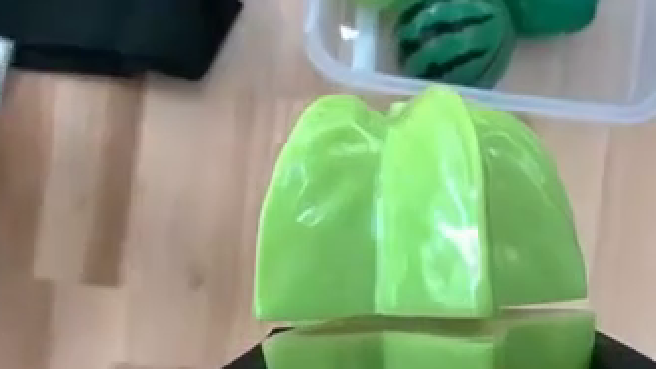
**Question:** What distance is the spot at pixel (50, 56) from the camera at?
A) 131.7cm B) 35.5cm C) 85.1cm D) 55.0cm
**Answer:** B

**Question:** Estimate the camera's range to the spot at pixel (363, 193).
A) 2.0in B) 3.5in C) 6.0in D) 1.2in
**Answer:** B

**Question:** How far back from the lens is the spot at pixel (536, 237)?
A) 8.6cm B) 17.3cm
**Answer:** A

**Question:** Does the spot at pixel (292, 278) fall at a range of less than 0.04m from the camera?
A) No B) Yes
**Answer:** A

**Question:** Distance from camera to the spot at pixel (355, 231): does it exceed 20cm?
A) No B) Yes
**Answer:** A

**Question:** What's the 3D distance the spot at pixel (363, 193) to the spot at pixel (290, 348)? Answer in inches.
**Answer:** 0.9in

